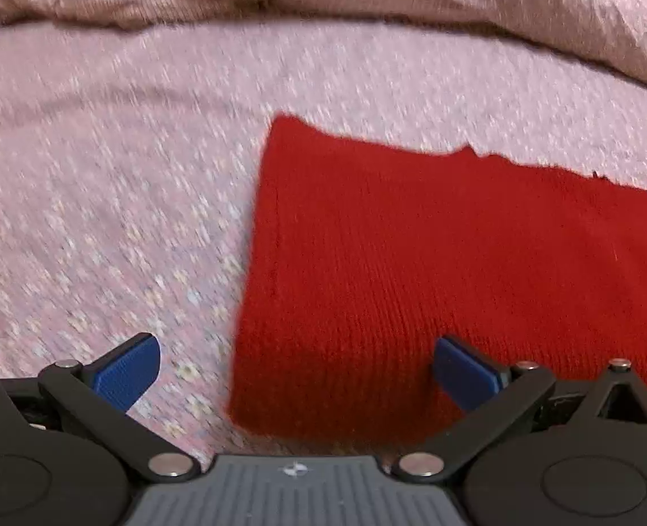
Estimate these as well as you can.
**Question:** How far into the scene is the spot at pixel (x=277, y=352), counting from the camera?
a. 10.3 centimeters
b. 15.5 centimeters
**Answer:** b

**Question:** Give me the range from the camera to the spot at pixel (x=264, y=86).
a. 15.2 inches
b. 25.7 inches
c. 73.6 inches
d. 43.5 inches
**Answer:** a

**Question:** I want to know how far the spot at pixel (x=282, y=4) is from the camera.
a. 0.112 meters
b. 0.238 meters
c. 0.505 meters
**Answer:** c

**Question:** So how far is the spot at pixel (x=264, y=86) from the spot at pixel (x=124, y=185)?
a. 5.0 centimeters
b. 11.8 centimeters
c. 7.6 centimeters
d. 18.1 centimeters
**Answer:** d

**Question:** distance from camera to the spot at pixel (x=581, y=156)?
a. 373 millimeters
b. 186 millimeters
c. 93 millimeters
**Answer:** a

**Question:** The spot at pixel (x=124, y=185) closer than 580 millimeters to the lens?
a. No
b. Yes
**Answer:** b

